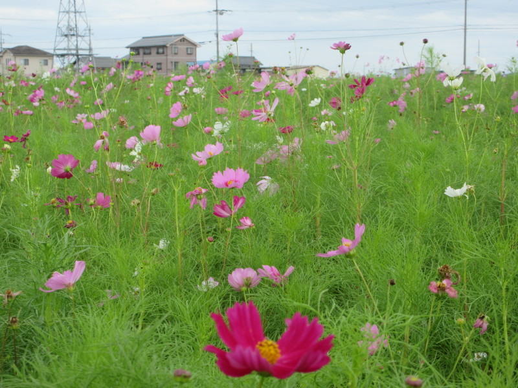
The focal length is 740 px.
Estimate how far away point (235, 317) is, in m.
0.965
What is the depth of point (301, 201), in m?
1.063
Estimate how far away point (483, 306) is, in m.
1.008
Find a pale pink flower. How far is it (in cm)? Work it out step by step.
Location: (347, 243)
Endpoints: (320, 257), (364, 229)
Span in the image = sqrt((364 - 320)^2 + (257 - 229)^2) = 52 px
Real span ≈ 7.0 cm
Depth = focal length * real span / span in the image = 740 * 7.0 / 52 = 99.6 cm
